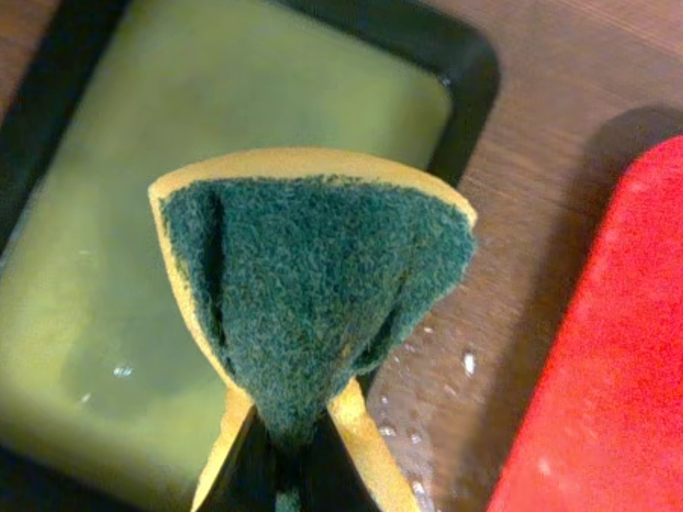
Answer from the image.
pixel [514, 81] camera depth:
26.4 cm.
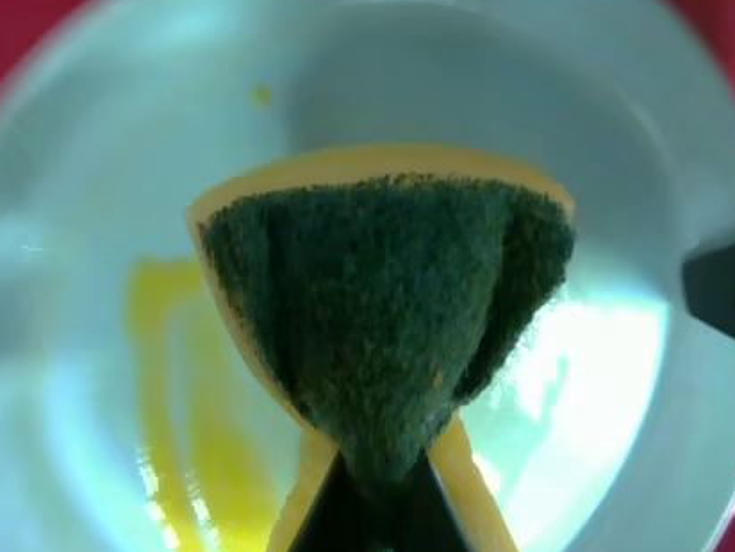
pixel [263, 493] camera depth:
13.3 cm.
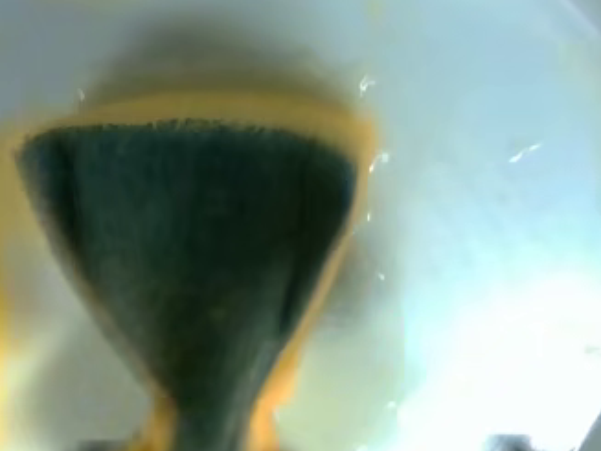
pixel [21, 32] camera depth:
10.4 cm.
